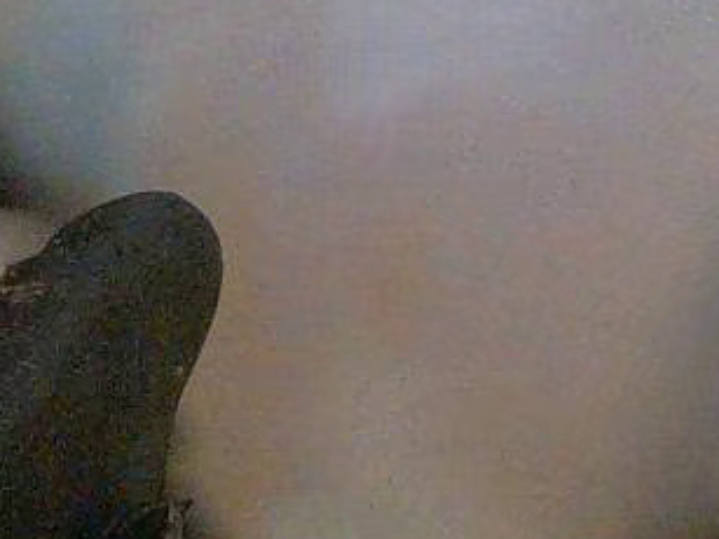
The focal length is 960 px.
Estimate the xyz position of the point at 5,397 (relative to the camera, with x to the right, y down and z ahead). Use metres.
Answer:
(-0.024, 0.009, 0.068)

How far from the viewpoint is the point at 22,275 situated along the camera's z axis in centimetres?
8.4

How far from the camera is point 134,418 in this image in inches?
3.27

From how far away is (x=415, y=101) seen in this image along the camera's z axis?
38.1 centimetres

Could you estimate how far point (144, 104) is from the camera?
14.73 inches

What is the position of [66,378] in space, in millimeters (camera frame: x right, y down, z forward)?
(-21, 8, 71)

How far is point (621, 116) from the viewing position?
0.39m

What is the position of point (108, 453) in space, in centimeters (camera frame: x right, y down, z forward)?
(-2.0, 1.4, 7.9)

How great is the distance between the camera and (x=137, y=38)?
34.7 centimetres

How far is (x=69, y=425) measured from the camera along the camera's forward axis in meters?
0.07

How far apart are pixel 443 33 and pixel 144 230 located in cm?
27.9

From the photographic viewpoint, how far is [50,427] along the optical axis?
0.07 metres

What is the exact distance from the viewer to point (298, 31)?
0.35 metres
